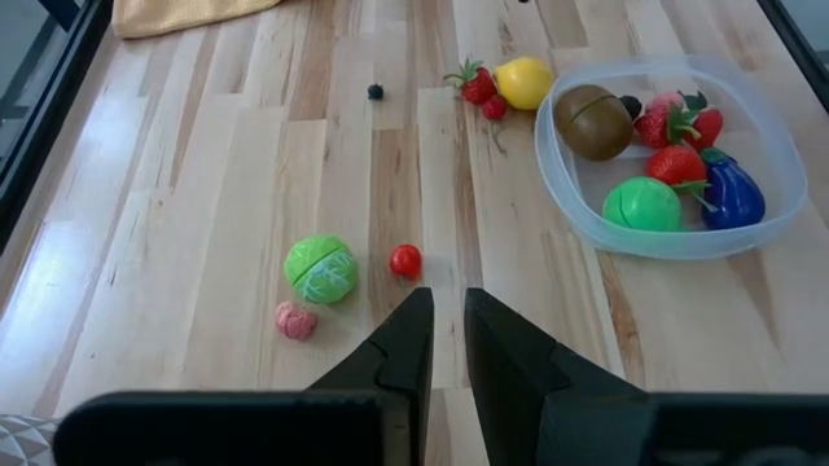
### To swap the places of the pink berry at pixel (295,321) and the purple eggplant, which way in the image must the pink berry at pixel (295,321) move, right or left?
right

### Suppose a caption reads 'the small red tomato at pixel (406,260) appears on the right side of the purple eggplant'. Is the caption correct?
no

